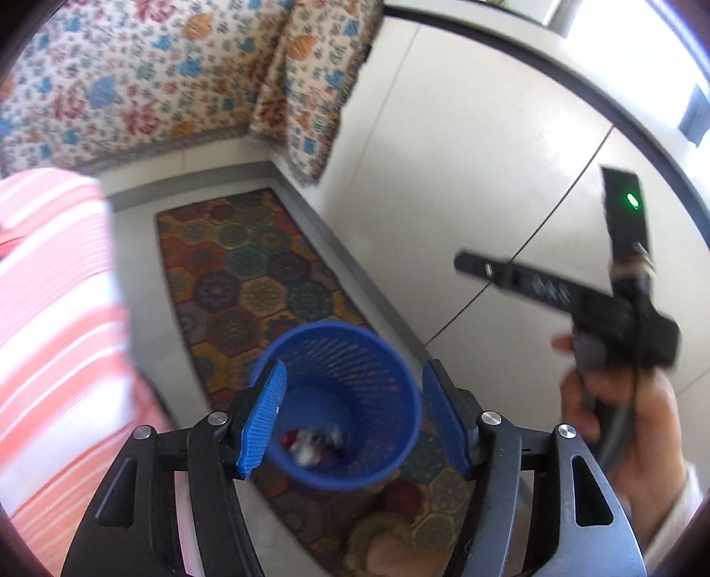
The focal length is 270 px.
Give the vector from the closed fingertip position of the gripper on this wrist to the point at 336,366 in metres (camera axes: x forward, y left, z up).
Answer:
(0.417, 0.032, -0.114)

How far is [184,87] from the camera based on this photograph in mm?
490

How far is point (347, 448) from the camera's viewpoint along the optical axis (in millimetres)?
524

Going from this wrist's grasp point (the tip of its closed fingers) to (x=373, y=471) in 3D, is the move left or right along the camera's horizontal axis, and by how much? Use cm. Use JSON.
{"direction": "right", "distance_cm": 3.1}

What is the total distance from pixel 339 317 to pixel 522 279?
632mm

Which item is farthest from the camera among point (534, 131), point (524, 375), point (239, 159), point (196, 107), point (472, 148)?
point (239, 159)

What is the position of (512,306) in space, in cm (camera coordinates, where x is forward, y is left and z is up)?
(45.7, -30.4, -2.4)

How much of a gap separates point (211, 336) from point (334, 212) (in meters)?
0.487

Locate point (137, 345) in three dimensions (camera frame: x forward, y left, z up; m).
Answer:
(0.516, 0.532, -0.128)

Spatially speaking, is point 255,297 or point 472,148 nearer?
point 472,148

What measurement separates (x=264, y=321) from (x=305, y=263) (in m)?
0.239

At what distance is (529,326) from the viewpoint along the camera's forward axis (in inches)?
17.28

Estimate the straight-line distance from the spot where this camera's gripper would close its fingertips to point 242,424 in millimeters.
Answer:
67

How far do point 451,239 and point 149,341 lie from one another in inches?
29.15

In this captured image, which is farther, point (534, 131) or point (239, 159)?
point (239, 159)

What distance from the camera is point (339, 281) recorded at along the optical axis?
83.2 cm

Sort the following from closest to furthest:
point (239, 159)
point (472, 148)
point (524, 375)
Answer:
point (472, 148) < point (524, 375) < point (239, 159)

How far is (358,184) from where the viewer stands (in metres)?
0.671

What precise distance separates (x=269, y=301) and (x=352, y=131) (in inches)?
19.60

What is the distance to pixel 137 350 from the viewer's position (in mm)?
510

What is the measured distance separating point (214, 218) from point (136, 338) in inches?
18.84

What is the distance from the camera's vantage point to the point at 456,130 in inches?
16.33

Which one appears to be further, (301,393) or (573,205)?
(301,393)

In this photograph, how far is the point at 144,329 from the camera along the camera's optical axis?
0.544 metres

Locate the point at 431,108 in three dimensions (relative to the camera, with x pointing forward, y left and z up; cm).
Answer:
(42.6, -15.3, 35.9)

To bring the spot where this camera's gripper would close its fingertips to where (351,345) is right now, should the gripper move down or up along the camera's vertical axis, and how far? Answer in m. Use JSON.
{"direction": "down", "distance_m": 0.059}

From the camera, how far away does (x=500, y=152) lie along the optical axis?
1.224 ft
